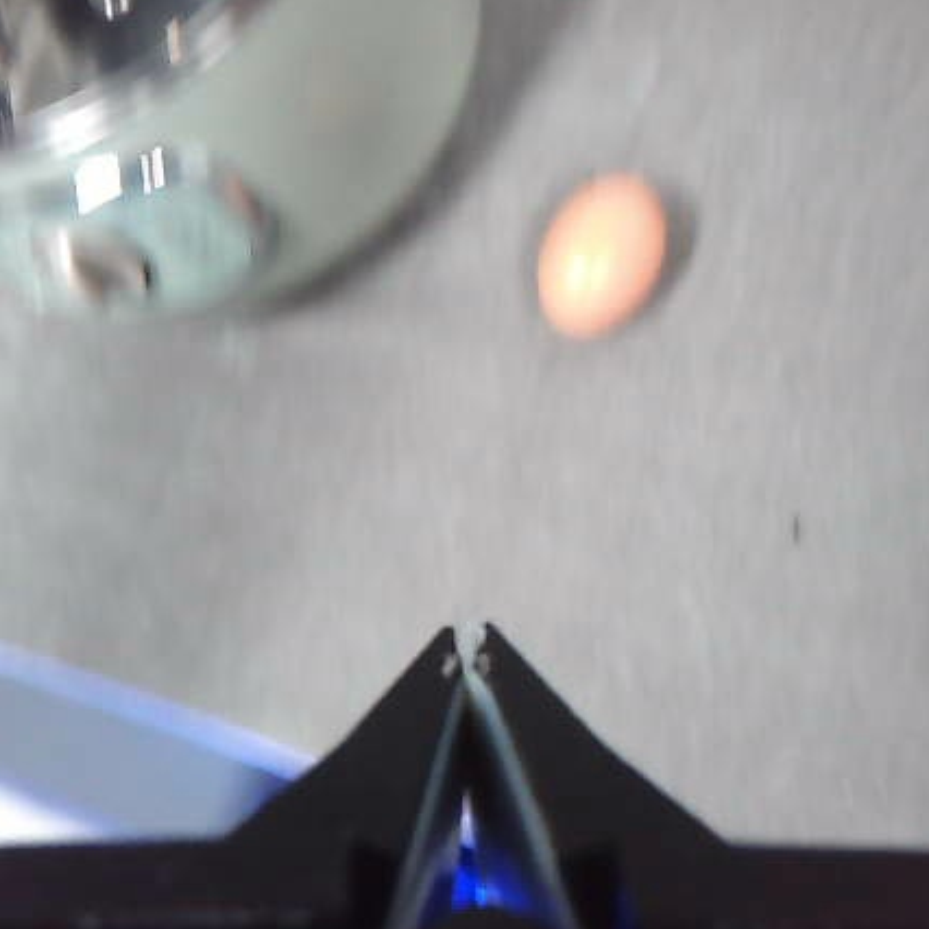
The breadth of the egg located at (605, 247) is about 46 mm.
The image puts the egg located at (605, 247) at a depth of 353 mm.
